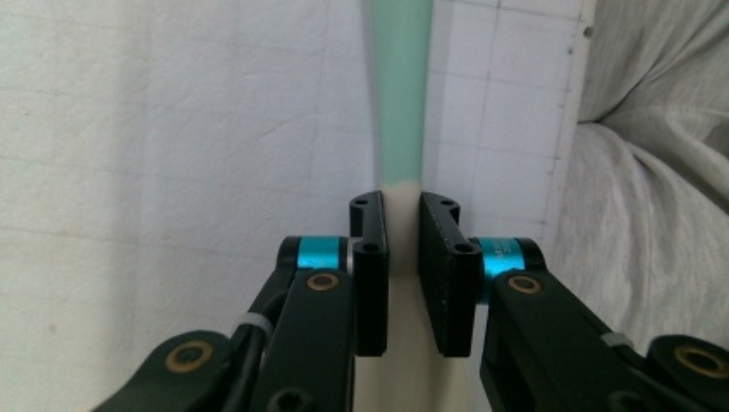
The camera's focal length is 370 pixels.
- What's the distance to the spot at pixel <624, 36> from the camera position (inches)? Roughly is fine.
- Somewhere near 7 inches.
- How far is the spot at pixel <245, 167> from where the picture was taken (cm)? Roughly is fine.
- The camera is 11 centimetres from the spot at pixel <245, 167>.
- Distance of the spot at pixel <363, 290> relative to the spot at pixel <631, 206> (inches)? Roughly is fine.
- It comes to 7 inches.
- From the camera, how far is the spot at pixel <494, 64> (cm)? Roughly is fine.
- 11 centimetres or so.
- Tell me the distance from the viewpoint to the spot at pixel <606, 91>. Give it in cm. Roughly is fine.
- Looks like 20 centimetres.
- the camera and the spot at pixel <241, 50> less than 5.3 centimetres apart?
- No
